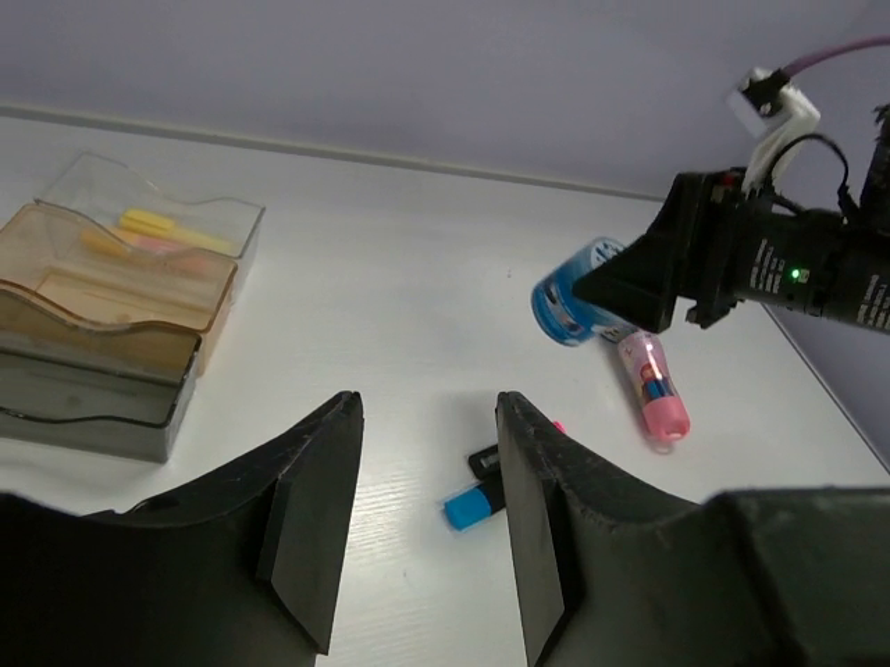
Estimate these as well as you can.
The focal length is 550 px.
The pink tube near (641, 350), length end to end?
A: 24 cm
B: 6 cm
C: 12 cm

C

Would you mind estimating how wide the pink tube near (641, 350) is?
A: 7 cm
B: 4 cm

B

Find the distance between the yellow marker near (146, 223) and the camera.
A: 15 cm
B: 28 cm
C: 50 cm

C

